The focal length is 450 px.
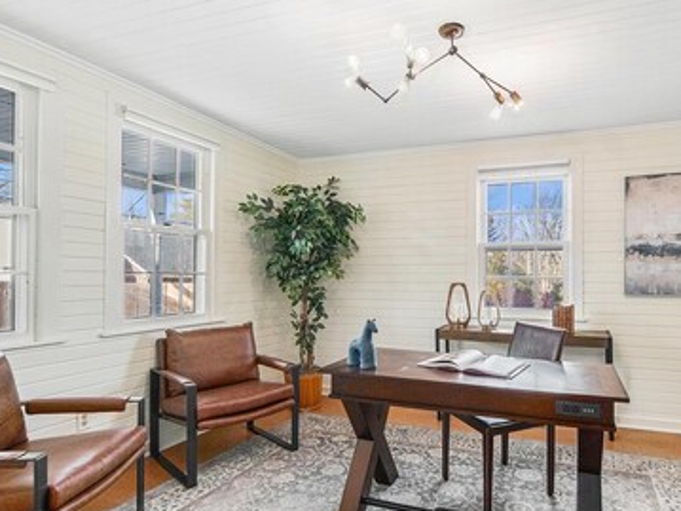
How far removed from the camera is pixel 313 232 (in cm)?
419

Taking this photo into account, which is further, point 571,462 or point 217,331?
point 217,331

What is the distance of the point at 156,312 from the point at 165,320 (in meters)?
0.09

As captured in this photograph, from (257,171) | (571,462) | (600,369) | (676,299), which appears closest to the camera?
(600,369)

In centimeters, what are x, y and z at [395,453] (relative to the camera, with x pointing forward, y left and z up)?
(311, -42, -141)

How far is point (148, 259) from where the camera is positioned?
3.73 meters

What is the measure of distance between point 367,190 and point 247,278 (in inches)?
57.6

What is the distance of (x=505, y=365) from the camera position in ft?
6.92

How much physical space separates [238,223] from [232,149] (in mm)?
660

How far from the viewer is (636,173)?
3.36m

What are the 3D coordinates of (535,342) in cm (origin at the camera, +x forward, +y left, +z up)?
(265, -126, -56)

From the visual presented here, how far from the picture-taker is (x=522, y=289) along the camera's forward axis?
3.90 metres

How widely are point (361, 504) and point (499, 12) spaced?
2554mm

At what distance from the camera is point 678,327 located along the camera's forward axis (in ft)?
10.3

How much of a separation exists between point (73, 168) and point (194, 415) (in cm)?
169

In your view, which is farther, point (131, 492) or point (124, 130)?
point (124, 130)

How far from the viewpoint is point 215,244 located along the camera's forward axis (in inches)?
163

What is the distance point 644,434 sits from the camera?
312cm

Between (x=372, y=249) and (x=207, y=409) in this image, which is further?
(x=372, y=249)

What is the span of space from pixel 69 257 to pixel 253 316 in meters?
1.72

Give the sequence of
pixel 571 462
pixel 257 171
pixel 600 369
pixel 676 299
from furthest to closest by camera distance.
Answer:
pixel 257 171, pixel 676 299, pixel 571 462, pixel 600 369

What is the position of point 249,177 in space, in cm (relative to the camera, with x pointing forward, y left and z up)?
(451, 79, 72)

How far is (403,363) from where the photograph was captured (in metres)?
2.37
